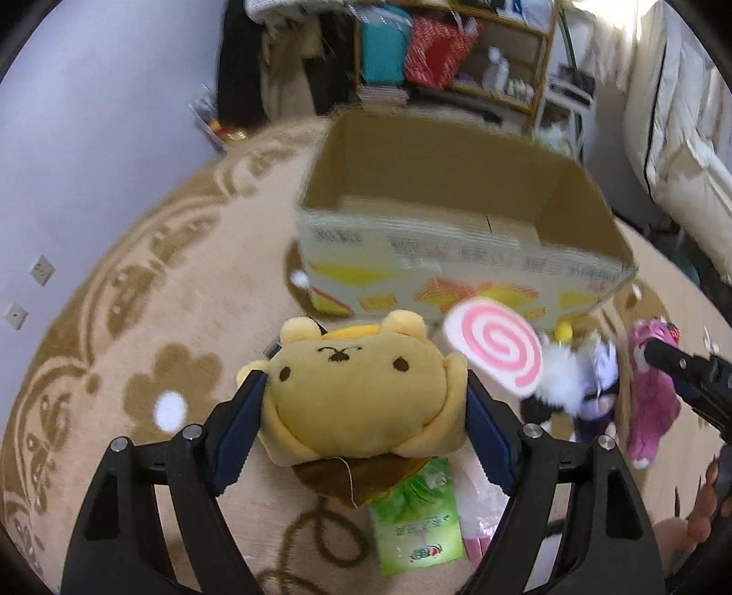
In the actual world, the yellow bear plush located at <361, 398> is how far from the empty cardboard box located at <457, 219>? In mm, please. Around 254 mm
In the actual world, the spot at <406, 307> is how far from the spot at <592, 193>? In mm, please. Around 212 mm
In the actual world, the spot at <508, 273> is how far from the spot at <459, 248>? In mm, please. Around 42 mm
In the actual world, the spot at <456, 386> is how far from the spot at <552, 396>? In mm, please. Around 123 mm
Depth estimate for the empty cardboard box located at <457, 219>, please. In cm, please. Around 29.2 cm
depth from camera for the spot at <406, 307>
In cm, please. Around 21.2 cm
